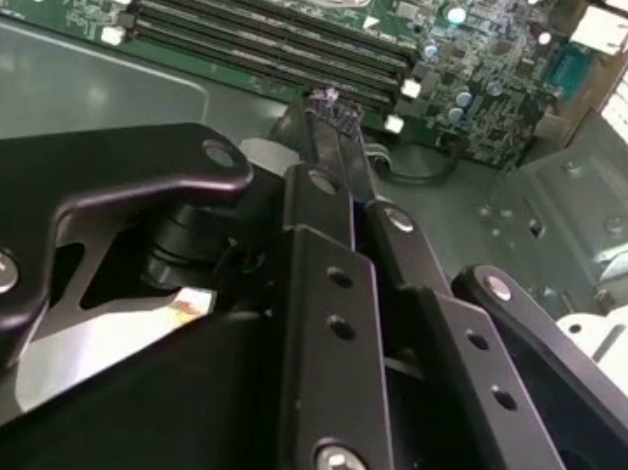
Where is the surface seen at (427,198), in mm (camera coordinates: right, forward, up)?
(53, 331, 18)

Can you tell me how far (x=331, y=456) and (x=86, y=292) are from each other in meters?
0.05

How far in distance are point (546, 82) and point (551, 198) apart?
82 mm

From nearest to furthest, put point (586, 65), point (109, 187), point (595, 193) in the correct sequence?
point (109, 187) < point (595, 193) < point (586, 65)

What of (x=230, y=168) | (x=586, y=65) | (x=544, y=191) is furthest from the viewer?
(x=586, y=65)

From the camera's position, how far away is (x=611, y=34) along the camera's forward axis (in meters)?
0.31

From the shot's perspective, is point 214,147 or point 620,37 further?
point 620,37

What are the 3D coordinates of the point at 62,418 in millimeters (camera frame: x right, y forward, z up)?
(-24, 66, -18)

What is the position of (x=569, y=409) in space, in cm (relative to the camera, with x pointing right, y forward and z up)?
(3.6, 10.3, -2.5)

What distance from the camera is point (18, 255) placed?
7.6 centimetres

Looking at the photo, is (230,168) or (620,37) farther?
(620,37)

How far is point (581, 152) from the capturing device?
0.31 metres

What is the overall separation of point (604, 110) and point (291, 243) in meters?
0.27

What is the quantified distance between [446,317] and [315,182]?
0.04 m

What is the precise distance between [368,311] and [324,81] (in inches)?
10.52

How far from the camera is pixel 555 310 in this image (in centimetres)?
25.5

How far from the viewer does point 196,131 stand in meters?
0.12

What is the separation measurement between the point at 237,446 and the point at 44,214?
0.04 m

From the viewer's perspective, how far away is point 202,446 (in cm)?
7.1

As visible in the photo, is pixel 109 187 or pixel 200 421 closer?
pixel 200 421

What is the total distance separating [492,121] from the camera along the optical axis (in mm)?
364

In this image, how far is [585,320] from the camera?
0.805 feet

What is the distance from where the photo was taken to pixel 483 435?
3.08 inches
